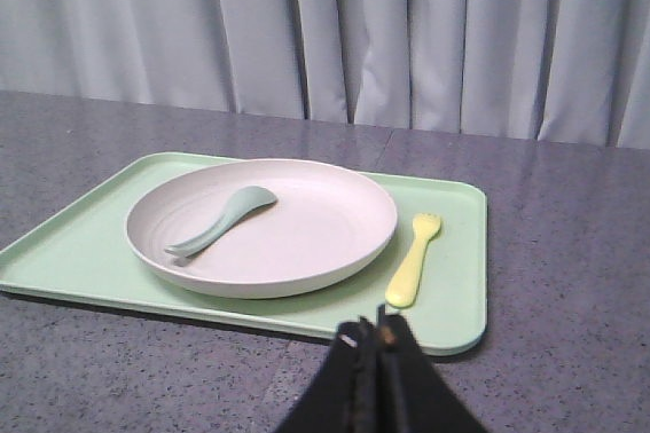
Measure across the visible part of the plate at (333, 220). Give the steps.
Physical size ~ 21.5 cm
Edge pixels: (125, 229), (394, 229)
Apparent size = 394 - 125 = 269 px
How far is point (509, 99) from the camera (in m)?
0.764
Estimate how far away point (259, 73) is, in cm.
79.8
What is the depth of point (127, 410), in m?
0.328
